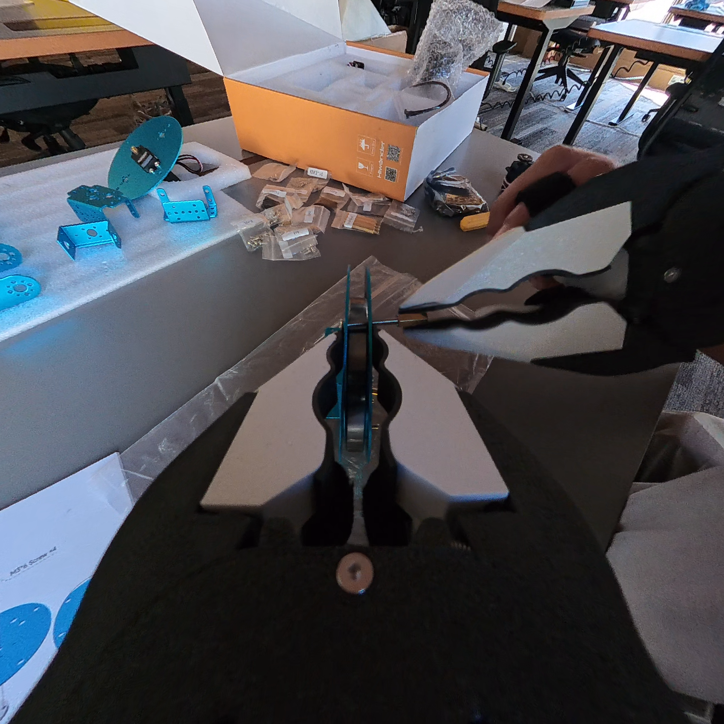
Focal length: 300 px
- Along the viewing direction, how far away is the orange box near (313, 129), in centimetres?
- about 40.3 cm
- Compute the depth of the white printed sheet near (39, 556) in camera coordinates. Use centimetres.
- about 17.5 cm
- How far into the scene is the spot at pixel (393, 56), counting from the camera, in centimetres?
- about 55.4 cm
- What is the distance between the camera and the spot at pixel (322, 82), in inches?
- about 21.3 in
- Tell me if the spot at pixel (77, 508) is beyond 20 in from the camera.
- no
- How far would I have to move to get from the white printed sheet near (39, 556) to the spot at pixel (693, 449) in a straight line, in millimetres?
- about 575 mm
